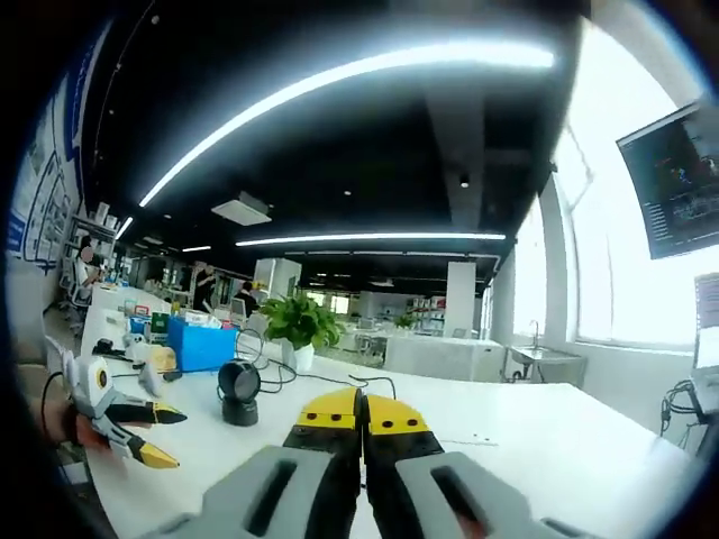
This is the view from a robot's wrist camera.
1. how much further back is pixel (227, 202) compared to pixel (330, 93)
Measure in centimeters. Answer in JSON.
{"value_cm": 166}
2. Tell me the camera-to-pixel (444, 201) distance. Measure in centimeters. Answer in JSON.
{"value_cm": 320}
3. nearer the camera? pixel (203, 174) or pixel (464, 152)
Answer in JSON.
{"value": "pixel (464, 152)"}
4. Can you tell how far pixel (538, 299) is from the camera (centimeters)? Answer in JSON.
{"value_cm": 243}
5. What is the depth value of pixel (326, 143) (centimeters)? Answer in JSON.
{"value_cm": 233}
